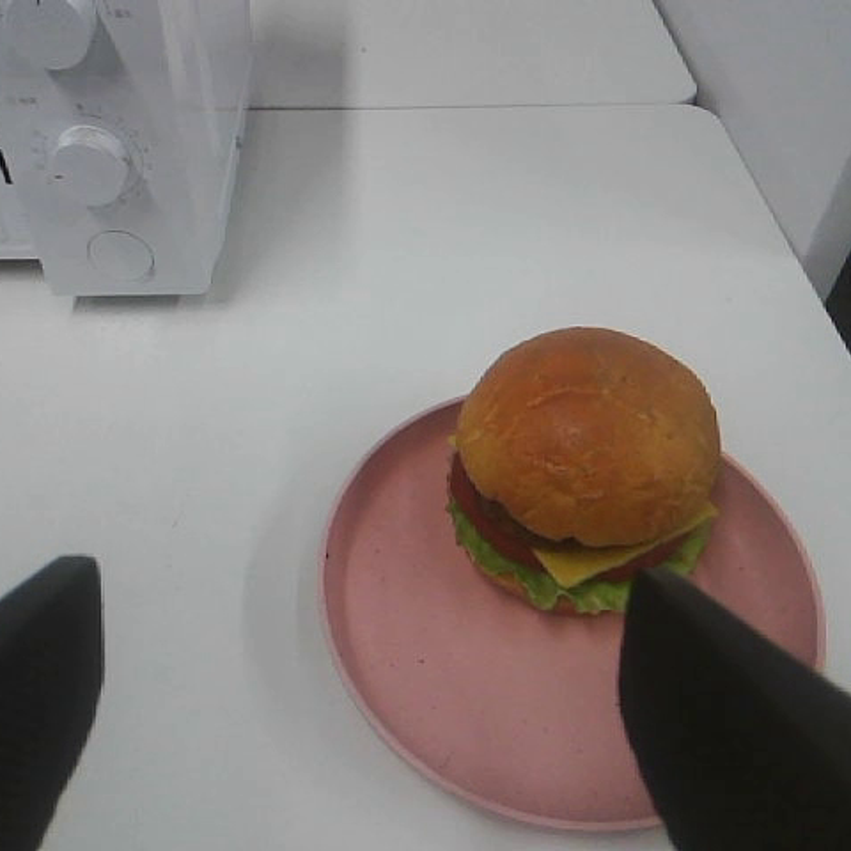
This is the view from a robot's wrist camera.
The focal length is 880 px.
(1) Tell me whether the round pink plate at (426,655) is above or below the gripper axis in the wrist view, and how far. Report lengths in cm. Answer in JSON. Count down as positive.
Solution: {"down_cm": 15.8}
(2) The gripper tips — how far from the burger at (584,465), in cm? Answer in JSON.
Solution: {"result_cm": 22.8}
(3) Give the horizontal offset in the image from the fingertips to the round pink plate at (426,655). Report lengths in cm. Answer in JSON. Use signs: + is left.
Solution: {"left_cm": -2.7}
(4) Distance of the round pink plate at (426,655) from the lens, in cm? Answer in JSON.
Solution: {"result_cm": 36.6}
